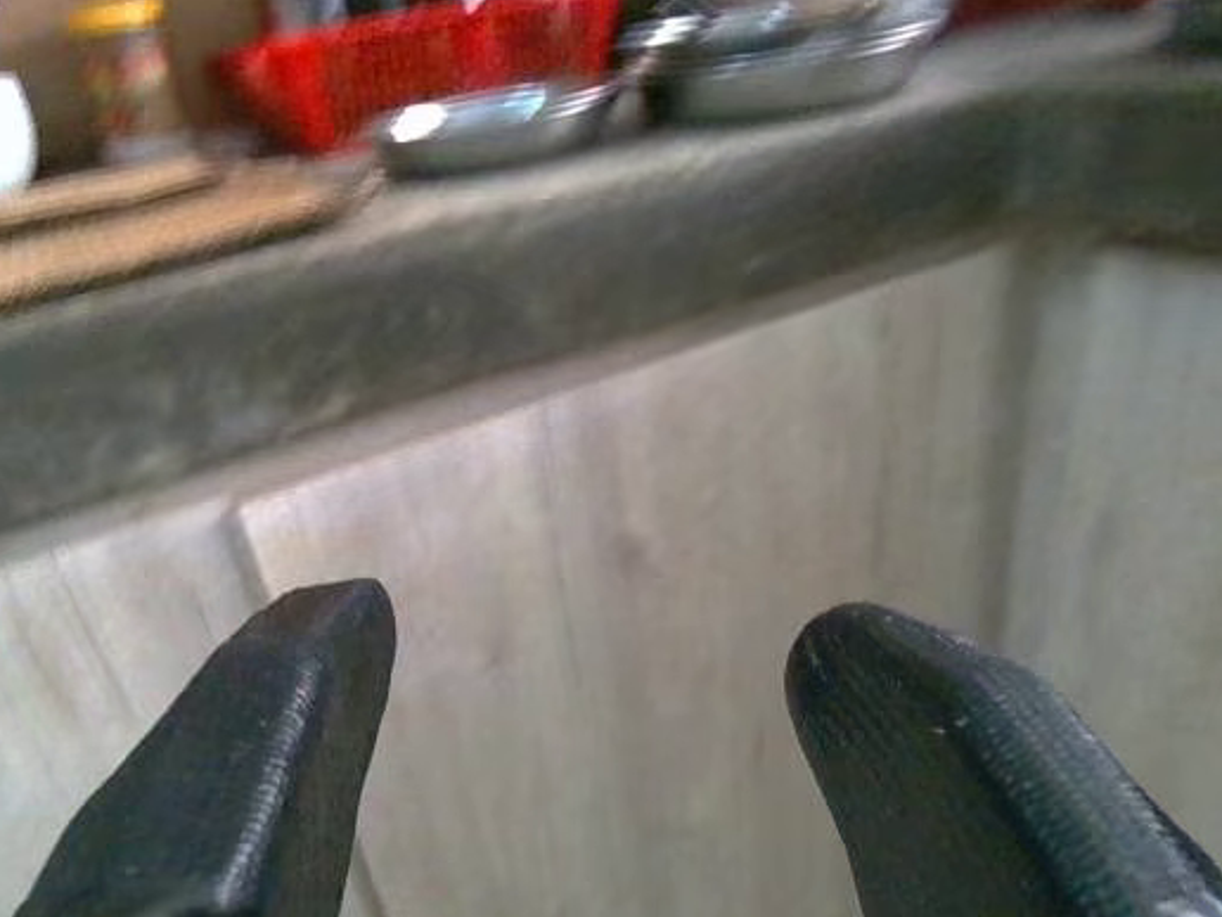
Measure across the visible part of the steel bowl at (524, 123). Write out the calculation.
Physical span ~ 13.1 cm
Opposite edges: (380, 149), (609, 108)
Apparent span = sqrt((609 - 380)**2 + (149 - 108)**2) = 233 px
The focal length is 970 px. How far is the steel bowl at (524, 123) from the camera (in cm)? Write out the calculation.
Depth = focal length * physical span / apparent span = 970 * 13.1 / 233 = 54.5 cm
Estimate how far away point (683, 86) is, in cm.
54.0
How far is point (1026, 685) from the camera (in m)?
0.075
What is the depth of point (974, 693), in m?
0.074
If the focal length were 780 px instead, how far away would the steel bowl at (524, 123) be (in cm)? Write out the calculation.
Depth = focal length * physical span / apparent span = 780 * 13.1 / 233 = 43.9 cm
